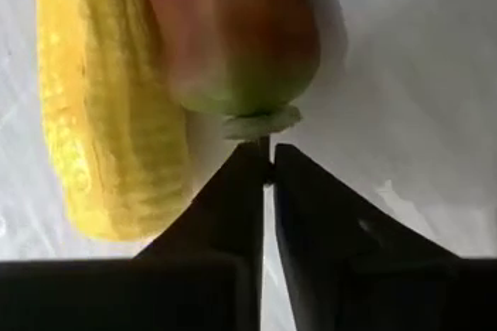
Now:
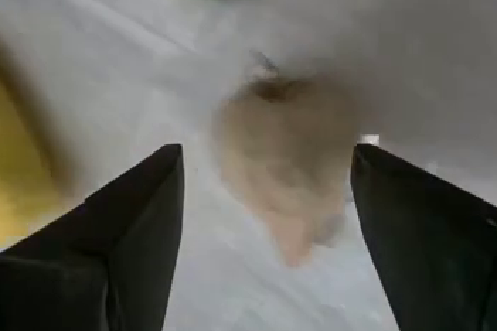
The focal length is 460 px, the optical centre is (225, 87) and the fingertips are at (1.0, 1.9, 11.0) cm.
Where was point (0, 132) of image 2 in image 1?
[156, 94]
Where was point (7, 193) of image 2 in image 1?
[148, 191]
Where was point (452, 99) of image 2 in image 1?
out of view
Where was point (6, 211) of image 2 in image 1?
[139, 216]
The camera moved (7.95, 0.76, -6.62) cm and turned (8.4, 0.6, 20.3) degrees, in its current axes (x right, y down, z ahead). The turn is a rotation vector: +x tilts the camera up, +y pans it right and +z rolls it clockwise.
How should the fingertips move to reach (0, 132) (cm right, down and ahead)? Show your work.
Match in image 1: (156, 94)
Lens distortion: small
Corrected for the turn = (156, 94) rotated by (-8.4, -0.6, -20.3) degrees = (169, 186)
Shift in x = 169 - 0 = 169 px
Pixels from centre = 169 - 225 = -56 px
Depth = (focal length * move right - pixels from centre * move ahead) / shift = (460 * 7.95 - (-56) * (-6.62)) / 169 = (3657 - 370.72) / 169 = 3286.28 / 169 = 19.4 cm
Right of the camera = (x - centre x) * depth / focal length = (0 - 225) * 19.4 / 460 = -9.5 cm
Down from the camera = (y - centre y) * depth / focal length = (132 - 87) * 19.4 / 460 = 1.9 cm
Offset = (right, down, depth) - fingertips = (-9.5, 1.9, 19.4) - (1.0, 1.9, 11.0) = (-10.5, 0.0, 8.4) cm
Between the fingers? no
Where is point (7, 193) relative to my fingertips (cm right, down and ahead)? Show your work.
Match in image 1: (148, 191)
Lens distortion: small
Corrected for the turn = (148, 191) rotated by (-8.4, -0.6, -20.3) degrees = (194, 286)
Shift in x = 194 - 7 = 187 px
Pixels from centre = 194 - 225 = -31 px
Depth = (focal length * move right - pixels from centre * move ahead) / shift = (460 * 7.95 - (-31) * (-6.62)) / 187 = (3657 - 205.22) / 187 = 3451.78 / 187 = 18.5 cm
Right of the camera = (x - centre x) * depth / focal length = (7 - 225) * 18.5 / 460 = -8.8 cm
Down from the camera = (y - centre y) * depth / focal length = (193 - 87) * 18.5 / 460 = 4.3 cm
Offset = (right, down, depth) - fingertips = (-8.8, 4.3, 18.5) - (1.0, 1.9, 11.0) = (-9.8, 2.4, 7.5) cm
Between the fingers? no
